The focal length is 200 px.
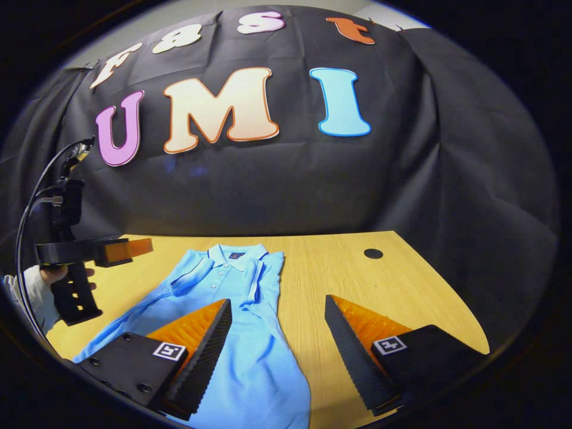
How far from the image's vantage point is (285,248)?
53.1 centimetres

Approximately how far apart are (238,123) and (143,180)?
1.236ft

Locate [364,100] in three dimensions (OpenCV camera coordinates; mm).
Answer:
(262, -421, 473)

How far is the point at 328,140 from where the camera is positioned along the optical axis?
512 mm

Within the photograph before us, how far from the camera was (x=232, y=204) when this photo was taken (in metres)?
0.573

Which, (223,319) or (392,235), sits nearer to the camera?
(223,319)

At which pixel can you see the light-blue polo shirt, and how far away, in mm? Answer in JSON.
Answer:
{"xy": [246, 333], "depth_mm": 249}

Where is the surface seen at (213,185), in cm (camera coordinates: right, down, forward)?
(-22.0, -10.3, 54.2)

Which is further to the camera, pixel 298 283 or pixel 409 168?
pixel 409 168

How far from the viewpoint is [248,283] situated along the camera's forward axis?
0.361m

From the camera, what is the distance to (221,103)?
45.1 cm

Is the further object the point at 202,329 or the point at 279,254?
the point at 279,254

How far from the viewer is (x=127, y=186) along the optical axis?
1.616 ft

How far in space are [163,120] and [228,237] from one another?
0.501 meters

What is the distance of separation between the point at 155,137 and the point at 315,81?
54.4 cm

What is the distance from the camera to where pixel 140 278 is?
363mm

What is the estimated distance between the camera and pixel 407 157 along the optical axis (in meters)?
0.550

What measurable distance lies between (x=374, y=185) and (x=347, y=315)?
56.0 centimetres
